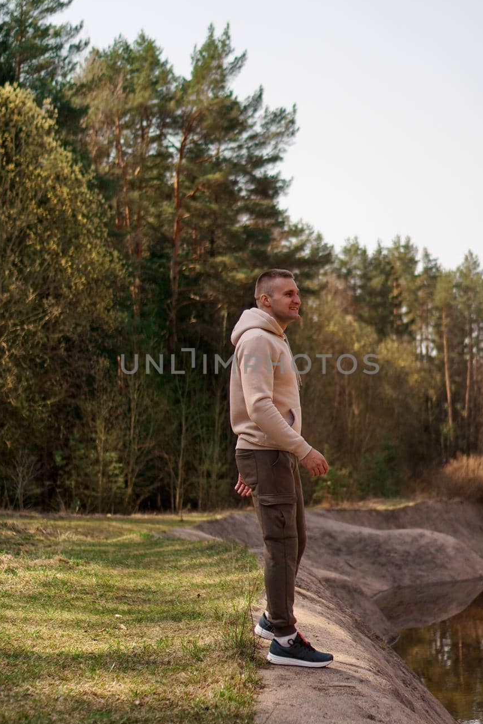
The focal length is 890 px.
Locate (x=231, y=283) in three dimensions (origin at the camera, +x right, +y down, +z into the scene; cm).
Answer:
(-30, -237, 2688)

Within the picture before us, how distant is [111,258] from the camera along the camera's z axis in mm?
22130

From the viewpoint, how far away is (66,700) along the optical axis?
4.30m

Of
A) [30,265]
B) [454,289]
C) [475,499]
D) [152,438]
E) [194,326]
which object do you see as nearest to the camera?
[30,265]

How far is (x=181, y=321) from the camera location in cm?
2814

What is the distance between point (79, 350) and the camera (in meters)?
21.8

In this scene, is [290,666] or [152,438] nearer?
[290,666]

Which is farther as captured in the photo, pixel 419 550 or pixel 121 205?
pixel 121 205

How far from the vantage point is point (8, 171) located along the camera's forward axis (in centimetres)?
1974

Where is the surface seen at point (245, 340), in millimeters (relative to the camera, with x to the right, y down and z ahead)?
(26, -123, 5148)

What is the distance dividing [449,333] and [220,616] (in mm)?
44471

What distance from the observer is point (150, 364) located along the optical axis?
25222 millimetres

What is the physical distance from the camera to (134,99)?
28.0 meters

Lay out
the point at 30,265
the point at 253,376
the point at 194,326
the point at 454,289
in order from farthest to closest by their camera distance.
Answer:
the point at 454,289
the point at 194,326
the point at 30,265
the point at 253,376

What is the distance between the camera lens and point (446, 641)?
14583 millimetres

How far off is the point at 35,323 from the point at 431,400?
26313mm

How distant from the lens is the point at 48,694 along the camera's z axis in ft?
14.4

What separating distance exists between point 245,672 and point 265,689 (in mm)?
246

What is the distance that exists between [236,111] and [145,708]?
84.7ft

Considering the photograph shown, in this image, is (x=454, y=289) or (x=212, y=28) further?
(x=454, y=289)

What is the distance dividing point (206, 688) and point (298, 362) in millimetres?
26285

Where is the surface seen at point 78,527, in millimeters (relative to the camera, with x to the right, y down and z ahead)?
(-2669, 2716, 14584)

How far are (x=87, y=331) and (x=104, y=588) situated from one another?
13.7m
